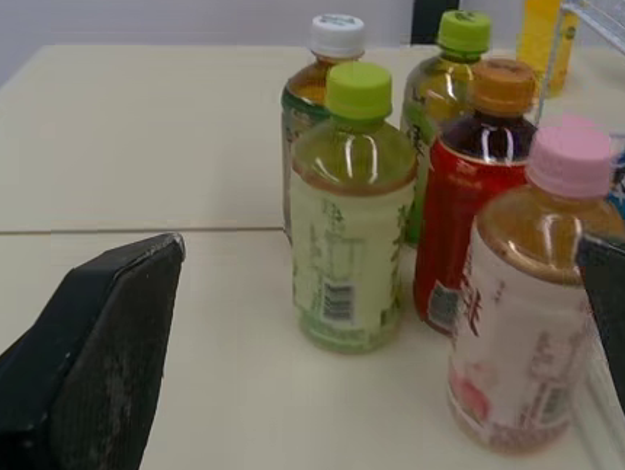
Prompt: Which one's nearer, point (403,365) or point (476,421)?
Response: Point (476,421)

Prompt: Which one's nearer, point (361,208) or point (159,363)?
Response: Point (159,363)

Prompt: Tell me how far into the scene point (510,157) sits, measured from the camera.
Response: 27.0 cm

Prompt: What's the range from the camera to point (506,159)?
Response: 27.0 cm

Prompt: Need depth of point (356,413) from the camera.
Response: 30.1 cm

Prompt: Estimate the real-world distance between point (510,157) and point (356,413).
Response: 15.1 cm

